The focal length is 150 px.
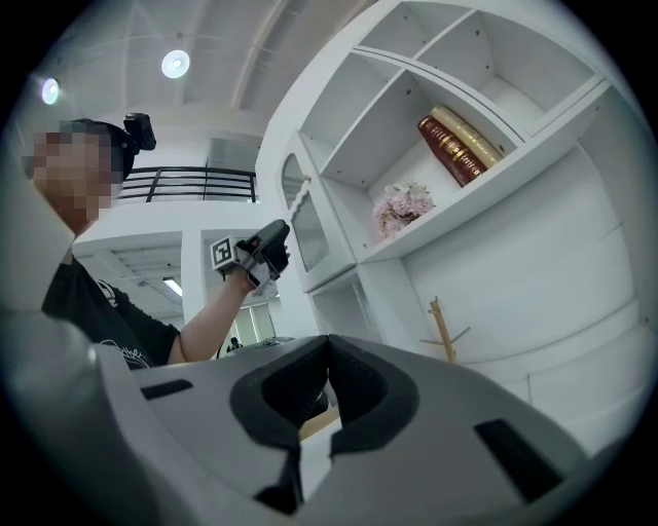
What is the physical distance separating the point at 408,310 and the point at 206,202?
229.8 cm

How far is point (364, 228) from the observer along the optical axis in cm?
45.9

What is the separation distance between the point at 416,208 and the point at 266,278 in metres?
0.328

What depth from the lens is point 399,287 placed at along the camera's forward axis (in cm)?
43.3

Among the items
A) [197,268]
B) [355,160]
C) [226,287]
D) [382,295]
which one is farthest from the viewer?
[197,268]

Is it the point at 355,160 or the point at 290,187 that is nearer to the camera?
the point at 355,160

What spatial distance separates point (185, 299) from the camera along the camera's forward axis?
110.6 cm

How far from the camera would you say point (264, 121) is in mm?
2881

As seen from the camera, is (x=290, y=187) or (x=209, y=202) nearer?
(x=290, y=187)

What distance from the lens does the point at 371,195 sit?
0.581m

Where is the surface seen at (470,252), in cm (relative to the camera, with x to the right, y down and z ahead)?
(38.8, -2.2, 33.7)

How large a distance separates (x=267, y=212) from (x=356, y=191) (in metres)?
1.490

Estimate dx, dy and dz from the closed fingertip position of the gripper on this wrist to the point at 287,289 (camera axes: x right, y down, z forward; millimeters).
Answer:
(-383, 220, 1325)

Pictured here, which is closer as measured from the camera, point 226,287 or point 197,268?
point 226,287

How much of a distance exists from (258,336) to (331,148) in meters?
6.613

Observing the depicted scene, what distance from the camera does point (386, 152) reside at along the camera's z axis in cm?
43.5

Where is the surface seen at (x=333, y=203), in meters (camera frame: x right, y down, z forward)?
(0.015, -0.162, 0.429)

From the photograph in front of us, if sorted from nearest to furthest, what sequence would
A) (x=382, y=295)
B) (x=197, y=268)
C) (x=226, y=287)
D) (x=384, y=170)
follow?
(x=226, y=287) → (x=382, y=295) → (x=384, y=170) → (x=197, y=268)

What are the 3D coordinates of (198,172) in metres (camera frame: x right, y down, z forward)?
(-2.132, -1.458, 1.904)

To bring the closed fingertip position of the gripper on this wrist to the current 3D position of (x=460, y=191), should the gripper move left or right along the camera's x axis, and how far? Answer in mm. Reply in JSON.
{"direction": "right", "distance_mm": 213}

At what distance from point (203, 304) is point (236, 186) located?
6.275 ft

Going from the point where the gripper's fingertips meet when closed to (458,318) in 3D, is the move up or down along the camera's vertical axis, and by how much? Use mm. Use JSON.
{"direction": "down", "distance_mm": 121}

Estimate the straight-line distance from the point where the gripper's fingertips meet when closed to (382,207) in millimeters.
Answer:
308

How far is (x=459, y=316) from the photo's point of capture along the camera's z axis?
0.363 meters

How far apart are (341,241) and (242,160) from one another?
423.4cm

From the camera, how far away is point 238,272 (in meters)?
0.324

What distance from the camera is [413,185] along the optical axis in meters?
0.221
